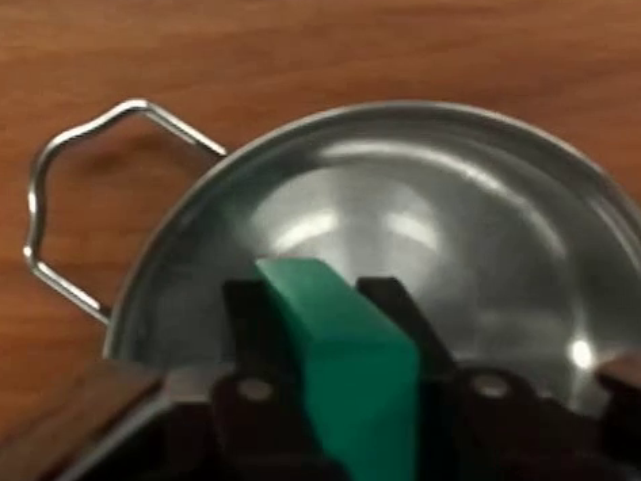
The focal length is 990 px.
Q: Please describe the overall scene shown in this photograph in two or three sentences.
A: A shiny, round metal pan or shallow pot with a wire loop handle on its left side rests on a brown, wood-grained surface. In the foreground, the dark fingers of a gripper hold a green block in front of the pan. The image is somewhat blurry, and bright reflections are visible on the metal.
Q: Need to know the nearer one: the spot at pixel (x=297, y=438) or the pot at (x=488, y=217).
A: The spot at pixel (x=297, y=438) sits closer.
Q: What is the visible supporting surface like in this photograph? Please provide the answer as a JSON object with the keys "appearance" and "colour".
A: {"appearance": "wood-grained", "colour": "brown"}
Q: Is the spot at pixel (x=22, y=266) less than 0.35 m away from where the picture was taken?
A: Yes.
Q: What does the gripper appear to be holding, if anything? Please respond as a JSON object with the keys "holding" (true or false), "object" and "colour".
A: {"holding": true, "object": "block", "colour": "green"}
